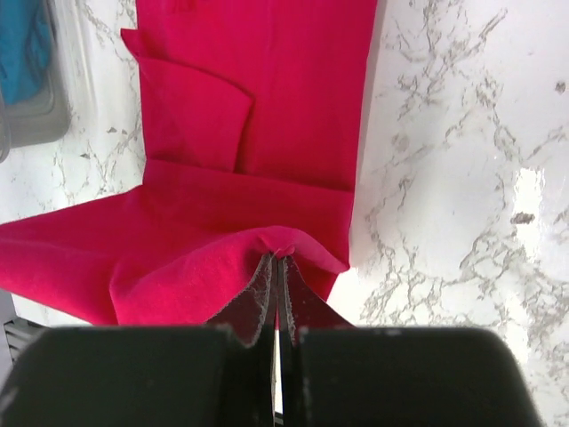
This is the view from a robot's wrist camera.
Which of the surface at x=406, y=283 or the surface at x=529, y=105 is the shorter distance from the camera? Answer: The surface at x=529, y=105.
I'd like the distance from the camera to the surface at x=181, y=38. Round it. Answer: Roughly 31 cm.
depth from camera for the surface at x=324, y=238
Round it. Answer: Approximately 29 cm.
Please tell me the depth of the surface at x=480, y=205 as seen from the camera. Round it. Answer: About 24 cm from the camera.
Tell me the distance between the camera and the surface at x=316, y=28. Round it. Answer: Looks like 26 cm.
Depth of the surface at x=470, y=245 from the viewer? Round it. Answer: About 25 cm.
